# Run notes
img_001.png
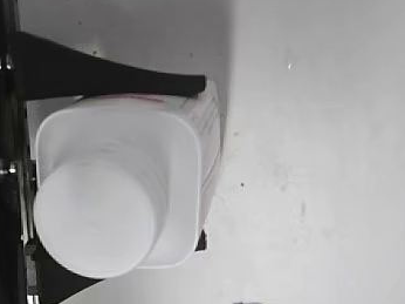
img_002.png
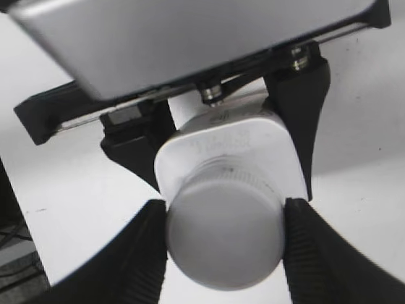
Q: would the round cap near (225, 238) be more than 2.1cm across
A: yes
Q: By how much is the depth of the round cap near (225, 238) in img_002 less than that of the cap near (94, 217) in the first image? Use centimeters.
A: 5.6cm
